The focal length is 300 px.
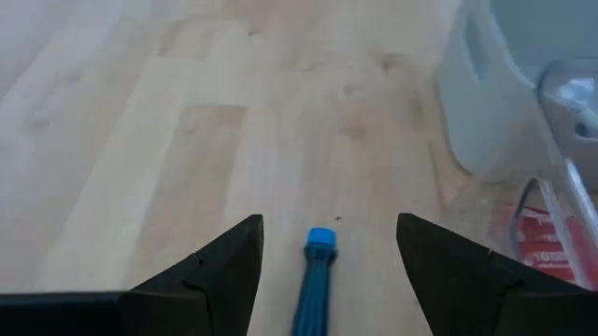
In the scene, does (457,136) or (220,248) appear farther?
(457,136)

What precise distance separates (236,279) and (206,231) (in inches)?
3.74

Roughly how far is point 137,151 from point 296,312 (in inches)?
5.24

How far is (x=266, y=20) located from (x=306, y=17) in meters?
0.03

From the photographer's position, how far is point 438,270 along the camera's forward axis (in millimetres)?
80

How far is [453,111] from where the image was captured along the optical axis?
189mm

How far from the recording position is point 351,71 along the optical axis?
216 mm

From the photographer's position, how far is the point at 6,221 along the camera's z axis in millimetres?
165

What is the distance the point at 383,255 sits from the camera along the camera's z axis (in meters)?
0.16

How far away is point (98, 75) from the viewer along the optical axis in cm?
21.2

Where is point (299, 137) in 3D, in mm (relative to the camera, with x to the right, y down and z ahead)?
(-1, -21, 191)

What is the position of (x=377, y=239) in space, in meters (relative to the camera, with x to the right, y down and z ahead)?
(0.041, 0.037, 0.164)

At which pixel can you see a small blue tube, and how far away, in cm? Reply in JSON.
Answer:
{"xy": [314, 279], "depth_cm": 14.8}

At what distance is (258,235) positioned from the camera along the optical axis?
0.10 meters

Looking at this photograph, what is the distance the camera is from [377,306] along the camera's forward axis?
0.15 m

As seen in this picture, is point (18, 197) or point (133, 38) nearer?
point (18, 197)

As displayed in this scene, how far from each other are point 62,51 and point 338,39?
206 millimetres

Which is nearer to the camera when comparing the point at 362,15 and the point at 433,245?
the point at 433,245
